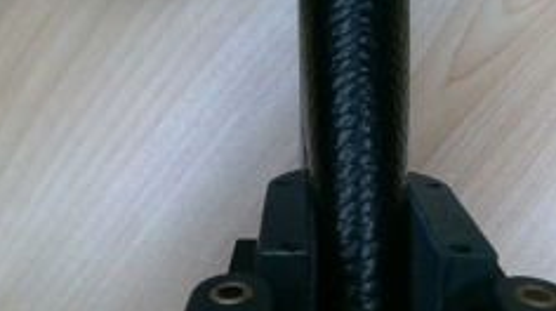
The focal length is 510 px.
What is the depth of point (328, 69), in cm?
9.5
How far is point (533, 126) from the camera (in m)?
0.17
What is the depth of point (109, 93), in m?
0.19
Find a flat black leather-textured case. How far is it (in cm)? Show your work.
Position in the image: (354, 137)
Edges: (311, 184), (403, 182)
Size in the image = √((403 − 311)² + (184 − 182)²) = 92 px
True size ≈ 1.7 cm
Distance from the camera = focal length × true size ÷ size in the image = 510 × 1.7 ÷ 92 = 9.4 cm
